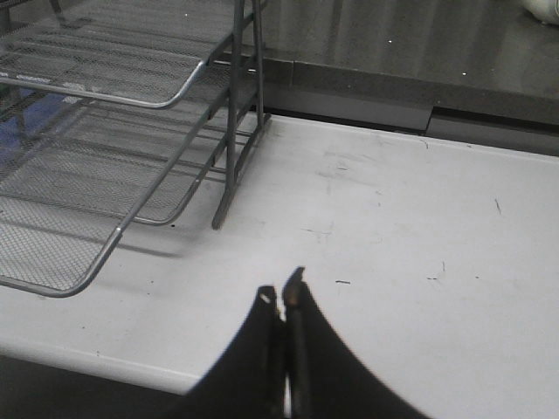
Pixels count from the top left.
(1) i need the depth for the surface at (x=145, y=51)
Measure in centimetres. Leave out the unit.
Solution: 47.7
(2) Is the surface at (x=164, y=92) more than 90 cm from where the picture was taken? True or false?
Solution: false
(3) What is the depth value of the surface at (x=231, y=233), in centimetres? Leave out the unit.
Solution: 48.9
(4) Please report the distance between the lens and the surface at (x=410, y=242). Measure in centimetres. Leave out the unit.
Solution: 50.1
